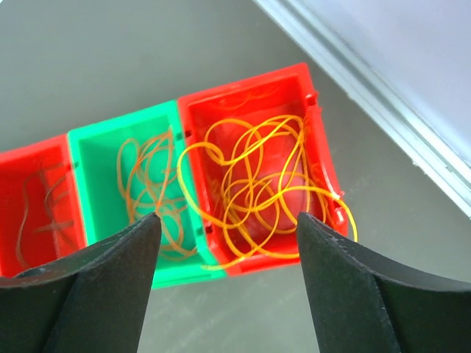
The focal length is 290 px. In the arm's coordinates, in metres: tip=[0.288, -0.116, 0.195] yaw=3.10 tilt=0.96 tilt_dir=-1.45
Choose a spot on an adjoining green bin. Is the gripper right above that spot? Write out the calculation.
Adjoining green bin: pixel (96, 143)
Spot straight below the gripper: (265, 208)
Gap right in the picture ≈ -0.167 m
Gap up in the picture ≈ 0.065 m
Picture right, in the arm's axes = (cos(yaw), sin(yaw)) = (cos(3.10), sin(3.10)) = (-0.999, 0.042)
Picture up, in the arm's axes = (-sin(yaw), cos(yaw)) = (-0.042, -0.999)
Move = gap right · picture right + gap up · picture up = -0.167 · (-0.999, 0.042) + 0.065 · (-0.042, -0.999) = (0.164, -0.072) m
Goal = tip + move = (0.288, -0.116) + (0.164, -0.072) = (0.452, -0.188) m
Length of the move = √(0.164² + (-0.072)²) = 0.179 m
Lined up (within 0.02 m)? 0.179 ≥ 0.02, so no
